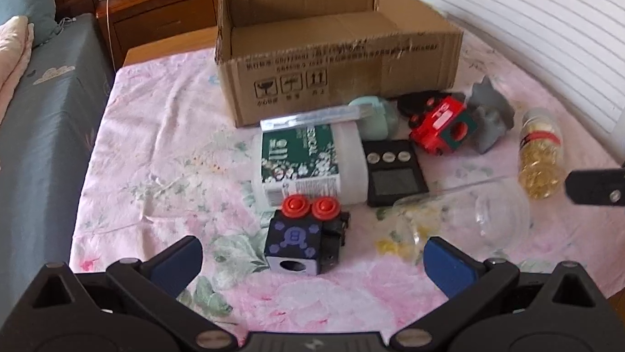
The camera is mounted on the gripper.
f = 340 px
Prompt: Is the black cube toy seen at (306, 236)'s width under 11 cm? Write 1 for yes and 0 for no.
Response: 1

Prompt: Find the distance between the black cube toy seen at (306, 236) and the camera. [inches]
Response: 8.3 in

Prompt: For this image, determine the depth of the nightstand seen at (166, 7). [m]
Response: 1.018 m

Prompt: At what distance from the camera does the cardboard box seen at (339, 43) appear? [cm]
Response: 29.1 cm

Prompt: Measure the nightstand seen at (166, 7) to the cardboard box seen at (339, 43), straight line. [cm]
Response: 99.3 cm

